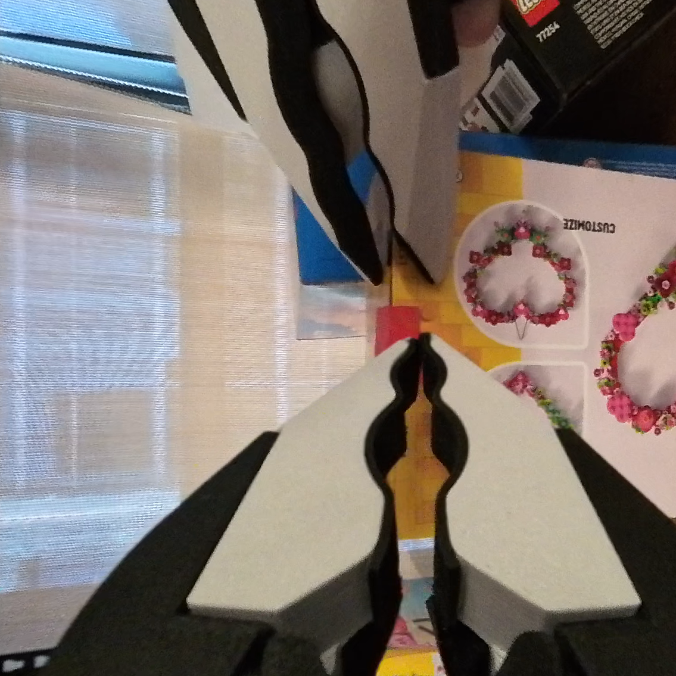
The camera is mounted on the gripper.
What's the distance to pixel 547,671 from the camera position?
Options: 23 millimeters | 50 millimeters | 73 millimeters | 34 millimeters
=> 50 millimeters
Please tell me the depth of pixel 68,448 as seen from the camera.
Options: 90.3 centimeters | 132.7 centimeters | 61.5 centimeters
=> 61.5 centimeters
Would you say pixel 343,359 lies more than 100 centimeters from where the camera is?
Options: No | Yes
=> No
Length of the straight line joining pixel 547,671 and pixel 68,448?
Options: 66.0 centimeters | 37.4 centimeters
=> 66.0 centimeters
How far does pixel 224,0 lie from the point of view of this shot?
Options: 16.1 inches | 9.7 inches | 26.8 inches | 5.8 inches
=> 5.8 inches
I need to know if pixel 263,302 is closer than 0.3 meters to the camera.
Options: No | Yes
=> No
